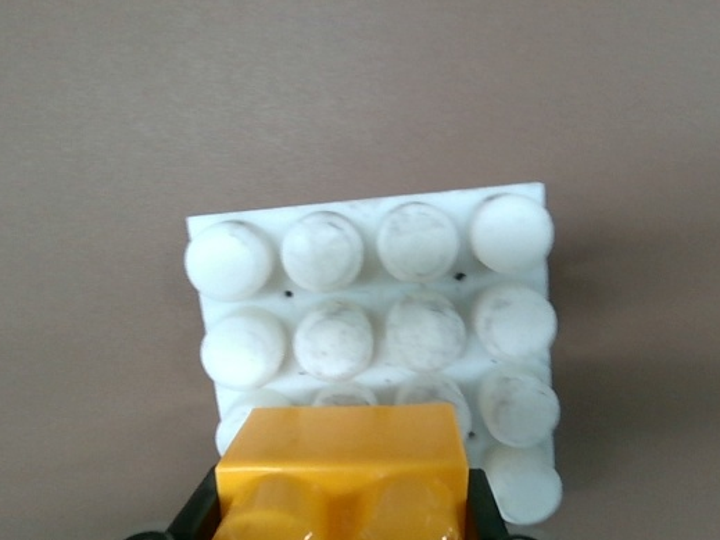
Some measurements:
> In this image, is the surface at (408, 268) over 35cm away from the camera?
nope
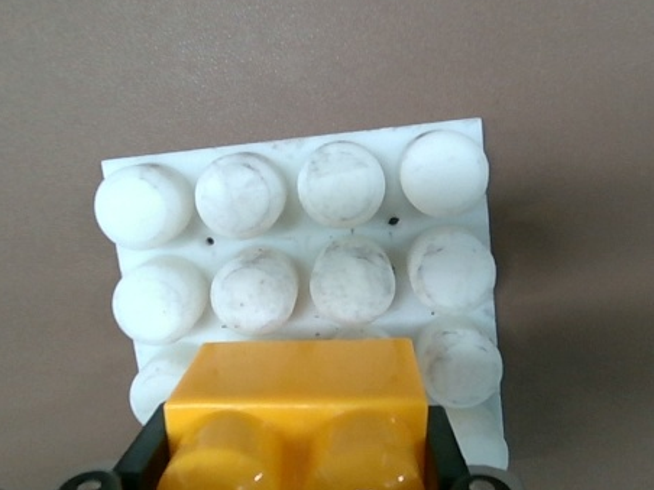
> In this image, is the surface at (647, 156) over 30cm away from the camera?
nope
